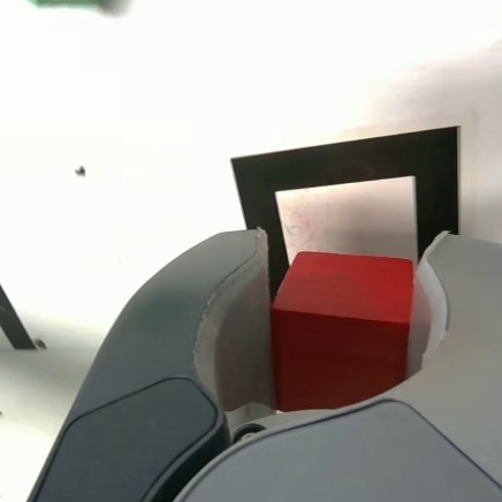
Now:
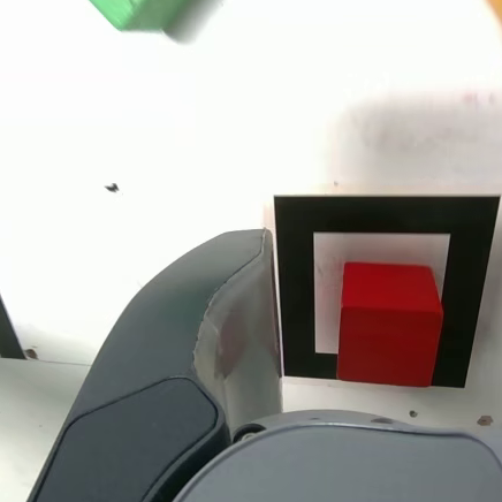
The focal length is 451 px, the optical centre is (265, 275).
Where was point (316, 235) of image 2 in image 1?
[278, 194]
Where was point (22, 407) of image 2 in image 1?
[42, 396]
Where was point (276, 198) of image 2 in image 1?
[234, 161]
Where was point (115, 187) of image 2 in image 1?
[83, 170]
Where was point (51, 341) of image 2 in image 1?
[55, 329]
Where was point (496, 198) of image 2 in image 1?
[455, 129]
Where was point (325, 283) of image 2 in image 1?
[297, 243]
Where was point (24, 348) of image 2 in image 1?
[33, 338]
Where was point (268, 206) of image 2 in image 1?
[228, 170]
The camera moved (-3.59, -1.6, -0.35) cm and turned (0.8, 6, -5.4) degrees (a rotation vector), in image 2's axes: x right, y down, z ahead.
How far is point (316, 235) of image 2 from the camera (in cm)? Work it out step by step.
Match in image 1: (278, 194)
Lens distortion: small
With the camera's turn undone = (278, 194) rotated by (-0.8, -6, 5.4) degrees = (238, 200)
Shift in x = 238 − 316 = -78 px
Pixels from centre = 238 − 265 = -27 px
Depth = (focal length × move right − pixels from centre × move ahead) ÷ shift = (451 × (-3.59) − (-27) × (-0.35)) ÷ (-78) = (-1619.09 − 9.45) ÷ (-78) = -1628.54 ÷ (-78) = 20.9 cm
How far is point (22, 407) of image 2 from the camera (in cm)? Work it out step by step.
Match in image 1: (42, 396)
Lens distortion: small
With the camera's turn undone = (42, 396) rotated by (-0.8, -6, 5.4) degrees = (-33, 385)
Shift in x = -33 − 22 = -55 px
Pixels from centre = -33 − 265 = -298 px
Depth = (focal length × move right − pixels from centre × move ahead) ÷ shift = (451 × (-3.59) − (-298) × (-0.35)) ÷ (-55) = (-1619.09 − 104.3) ÷ (-55) = -1723.39 ÷ (-55) = 31.3 cm
